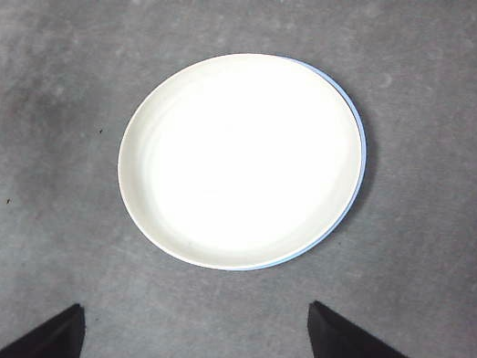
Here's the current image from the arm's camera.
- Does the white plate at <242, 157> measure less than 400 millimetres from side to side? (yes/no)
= Yes
